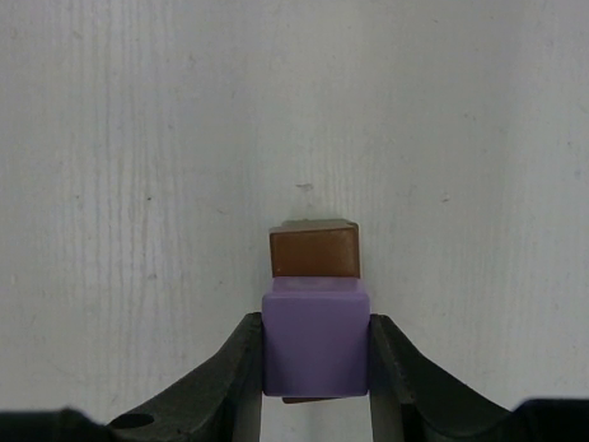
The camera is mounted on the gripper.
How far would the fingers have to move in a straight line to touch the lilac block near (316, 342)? Approximately 1.4 cm.
